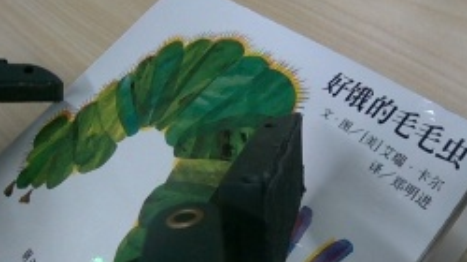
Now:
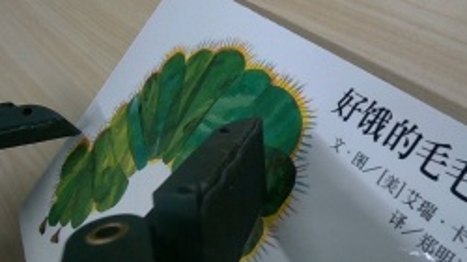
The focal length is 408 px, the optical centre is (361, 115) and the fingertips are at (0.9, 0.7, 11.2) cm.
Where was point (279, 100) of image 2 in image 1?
[275, 80]
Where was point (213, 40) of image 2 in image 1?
[213, 31]
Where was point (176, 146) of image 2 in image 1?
[171, 116]
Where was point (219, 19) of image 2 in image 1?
[219, 16]
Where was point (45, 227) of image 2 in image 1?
[12, 190]
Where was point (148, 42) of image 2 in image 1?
[145, 30]
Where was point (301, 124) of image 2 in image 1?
[295, 98]
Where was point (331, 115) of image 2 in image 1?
[322, 91]
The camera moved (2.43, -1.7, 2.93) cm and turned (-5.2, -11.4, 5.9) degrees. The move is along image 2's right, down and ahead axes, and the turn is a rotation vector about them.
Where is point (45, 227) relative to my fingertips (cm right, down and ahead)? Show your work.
Match in image 1: (12, 190)
Lens distortion: small
With the camera's turn undone = (12, 190) rotated by (5.2, 11.4, -5.9) degrees = (143, 172)
Disparity in x = 143 - 45 = 98 px
Pixels from centre = 143 - 361 = -218 px
Depth = (focal length × move right - pixels from centre × move ahead) / disparity = (408 × 2.43 - (-218) × 2.93) / 98 = (991.44 - (-638.74)) / 98 = 1630.18 / 98 = 16.6 cm
Right of the camera = (x - centre x) × depth / focal length = (45 - 361) × 16.6 / 408 = -12.9 cm
Down from the camera = (y - centre y) × depth / focal length = (227 - 115) × 16.6 / 408 = 4.6 cm
From the fingertips = (right, down, depth) - fingertips = (-12.9, 4.6, 16.6) - (0.9, 0.7, 11.2) = (-13.8, 3.9, 5.4) cm
Between the fingers? no
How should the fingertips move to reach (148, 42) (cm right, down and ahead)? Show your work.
Match in image 1: (145, 30)
Lens distortion: small
With the camera's turn undone = (145, 30) rotated by (5.2, 11.4, -5.9) degrees = (228, 17)
Disparity in x = 228 - 148 = 80 px
Pixels from centre = 228 - 361 = -133 px
Depth = (focal length × move right - pixels from centre × move ahead) / disparity = (408 × 2.43 - (-133) × 2.93) / 80 = (991.44 - (-389.69)) / 80 = 1381.13 / 80 = 17.3 cm
Right of the camera = (x - centre x) × depth / focal length = (148 - 361) × 17.3 / 408 = -9.0 cm
Down from the camera = (y - centre y) × depth / focal length = (42 - 115) × 17.3 / 408 = -3.1 cm
From the fingertips = (right, down, depth) - fingertips = (-9.0, -3.1, 17.3) - (0.9, 0.7, 11.2) = (-9.9, -3.8, 6.1) cm
Between the fingers? no
